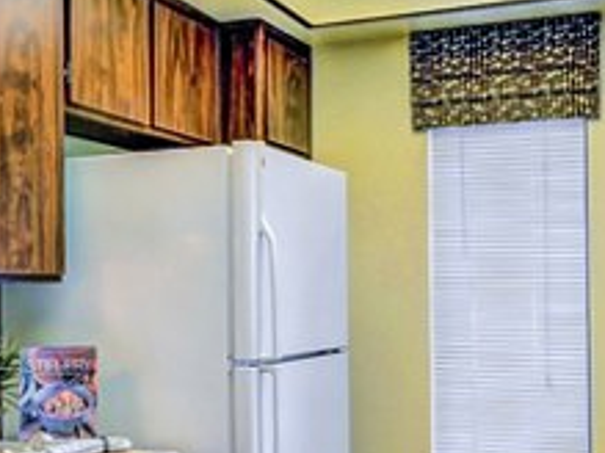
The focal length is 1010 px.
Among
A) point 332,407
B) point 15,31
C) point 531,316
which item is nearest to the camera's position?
point 15,31

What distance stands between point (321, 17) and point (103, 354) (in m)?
1.45

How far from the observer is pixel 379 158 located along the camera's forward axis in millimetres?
3982

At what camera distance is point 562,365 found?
12.2 ft

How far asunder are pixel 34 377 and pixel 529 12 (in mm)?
2180

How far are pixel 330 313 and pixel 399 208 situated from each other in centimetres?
88

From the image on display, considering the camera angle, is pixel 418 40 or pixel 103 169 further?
pixel 418 40

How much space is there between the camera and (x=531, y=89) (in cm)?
374

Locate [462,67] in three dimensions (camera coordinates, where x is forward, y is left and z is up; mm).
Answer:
(3825, -590, 585)

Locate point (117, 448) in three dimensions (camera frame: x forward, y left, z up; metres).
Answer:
(2.54, 0.47, -0.57)

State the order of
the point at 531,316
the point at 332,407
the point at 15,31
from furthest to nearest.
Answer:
the point at 531,316 → the point at 332,407 → the point at 15,31

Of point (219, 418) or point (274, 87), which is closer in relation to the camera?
point (219, 418)

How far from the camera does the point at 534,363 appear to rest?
12.3 feet

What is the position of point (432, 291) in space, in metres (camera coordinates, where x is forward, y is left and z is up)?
(3.91, -0.50, -0.25)

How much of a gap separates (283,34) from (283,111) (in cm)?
28

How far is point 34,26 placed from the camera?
8.46ft

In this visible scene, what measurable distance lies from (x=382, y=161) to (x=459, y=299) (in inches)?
24.2

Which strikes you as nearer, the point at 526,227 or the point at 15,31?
the point at 15,31

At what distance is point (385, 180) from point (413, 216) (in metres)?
0.18

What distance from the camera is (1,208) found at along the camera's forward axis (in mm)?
2460

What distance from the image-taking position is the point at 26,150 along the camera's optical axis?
2.54 metres

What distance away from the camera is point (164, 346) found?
2.70m

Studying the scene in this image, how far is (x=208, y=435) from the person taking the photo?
8.69 feet
